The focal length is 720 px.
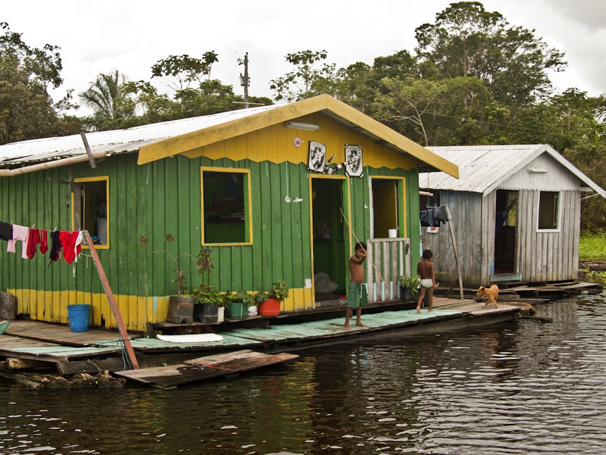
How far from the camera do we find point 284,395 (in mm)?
8914

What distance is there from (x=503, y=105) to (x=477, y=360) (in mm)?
33264

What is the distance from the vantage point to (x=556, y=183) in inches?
810

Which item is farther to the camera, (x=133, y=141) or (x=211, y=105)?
(x=211, y=105)

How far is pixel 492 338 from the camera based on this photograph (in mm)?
13180

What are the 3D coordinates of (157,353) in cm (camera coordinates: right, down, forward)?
(-203, 177, 1007)

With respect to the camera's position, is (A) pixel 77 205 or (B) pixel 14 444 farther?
(A) pixel 77 205

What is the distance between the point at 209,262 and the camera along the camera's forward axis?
1126 centimetres

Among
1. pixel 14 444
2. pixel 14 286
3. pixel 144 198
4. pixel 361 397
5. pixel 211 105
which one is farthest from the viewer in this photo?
pixel 211 105

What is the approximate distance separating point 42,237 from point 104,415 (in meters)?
4.47

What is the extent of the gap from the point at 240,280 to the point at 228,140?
2.31 meters

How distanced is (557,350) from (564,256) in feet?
32.0

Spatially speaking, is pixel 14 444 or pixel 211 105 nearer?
pixel 14 444

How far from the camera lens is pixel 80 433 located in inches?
289

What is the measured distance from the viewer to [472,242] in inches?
739

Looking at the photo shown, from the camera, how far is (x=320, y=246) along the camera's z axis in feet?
49.8

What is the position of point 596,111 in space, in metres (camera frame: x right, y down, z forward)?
(17.83, -7.02, 43.84)

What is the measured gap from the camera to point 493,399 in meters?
8.67

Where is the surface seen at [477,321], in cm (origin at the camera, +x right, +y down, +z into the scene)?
(358, 193, 1474)

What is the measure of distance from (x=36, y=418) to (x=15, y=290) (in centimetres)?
611

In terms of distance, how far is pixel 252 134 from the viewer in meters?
12.2

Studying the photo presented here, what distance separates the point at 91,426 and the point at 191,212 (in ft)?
14.6

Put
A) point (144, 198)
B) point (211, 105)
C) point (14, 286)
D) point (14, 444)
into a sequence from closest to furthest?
point (14, 444)
point (144, 198)
point (14, 286)
point (211, 105)
